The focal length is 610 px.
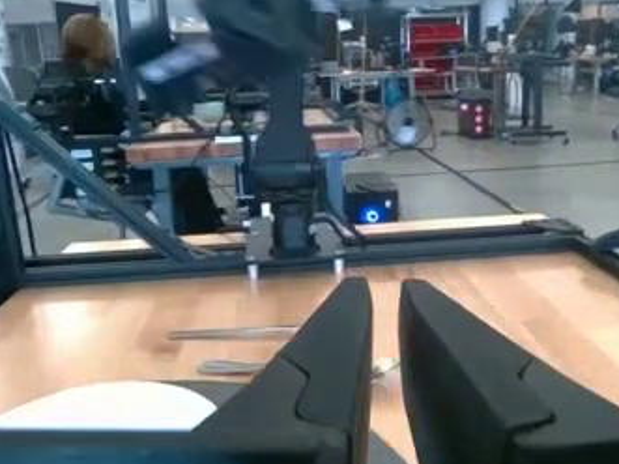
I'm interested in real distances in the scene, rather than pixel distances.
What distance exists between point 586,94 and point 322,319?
5.606 metres

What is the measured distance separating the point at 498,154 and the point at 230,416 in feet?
17.135

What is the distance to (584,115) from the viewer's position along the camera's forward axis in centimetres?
505.6

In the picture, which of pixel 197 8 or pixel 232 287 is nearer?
pixel 197 8

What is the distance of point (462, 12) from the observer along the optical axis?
4.809 meters

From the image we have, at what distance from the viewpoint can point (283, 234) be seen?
774 mm

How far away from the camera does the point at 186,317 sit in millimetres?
658

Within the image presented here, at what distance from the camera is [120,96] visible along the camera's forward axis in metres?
2.443

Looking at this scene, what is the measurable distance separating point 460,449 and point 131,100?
2427mm

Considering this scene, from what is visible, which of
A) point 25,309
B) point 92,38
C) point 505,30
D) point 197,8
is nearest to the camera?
point 197,8

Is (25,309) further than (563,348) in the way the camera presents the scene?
Yes

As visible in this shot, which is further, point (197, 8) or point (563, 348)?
point (563, 348)

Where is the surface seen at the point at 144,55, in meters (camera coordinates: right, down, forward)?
(-0.113, -0.122, 0.415)

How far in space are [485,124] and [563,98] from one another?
0.719 m

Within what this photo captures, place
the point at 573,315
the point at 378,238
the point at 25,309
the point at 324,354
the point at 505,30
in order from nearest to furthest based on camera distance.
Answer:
the point at 324,354 < the point at 573,315 < the point at 25,309 < the point at 378,238 < the point at 505,30

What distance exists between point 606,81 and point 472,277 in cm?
504.2

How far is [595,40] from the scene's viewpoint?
4914mm

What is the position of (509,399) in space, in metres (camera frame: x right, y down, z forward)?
(0.021, 0.018, 0.064)

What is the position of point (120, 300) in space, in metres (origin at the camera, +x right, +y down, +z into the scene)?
(-0.220, 0.079, 0.715)

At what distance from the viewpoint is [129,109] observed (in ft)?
7.638

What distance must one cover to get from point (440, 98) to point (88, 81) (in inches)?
131.96

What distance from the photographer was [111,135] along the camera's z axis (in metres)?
2.236

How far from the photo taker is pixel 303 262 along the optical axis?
0.772 m
